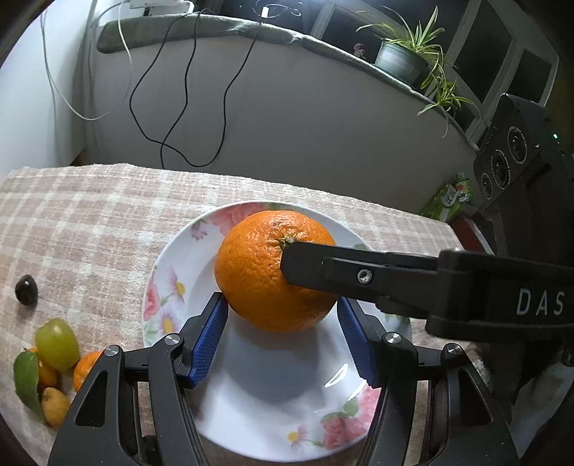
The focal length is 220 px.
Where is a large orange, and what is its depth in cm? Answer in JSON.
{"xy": [252, 282], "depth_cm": 9.9}
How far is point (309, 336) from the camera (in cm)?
14.2
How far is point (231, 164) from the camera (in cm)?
52.2
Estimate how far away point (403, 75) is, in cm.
39.9
